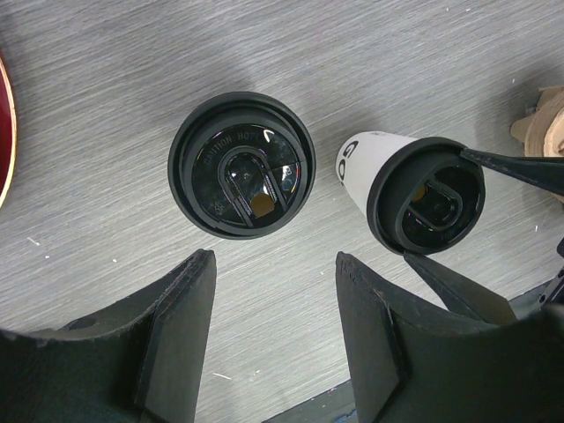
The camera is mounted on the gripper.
> How far in the gripper's pointing direction does the black lid located at x=241, y=159 lie beyond the fingertips in inches? Tell me briefly.
About 2.6 in along the axis.
> Where does the black lid located at x=241, y=159 sit, left or right, with respect to the gripper? Tell me briefly.
From what I can see, left.
> Which way is the red plate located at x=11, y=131, left or right of the gripper jaws? Tell me briefly.
Should be left.
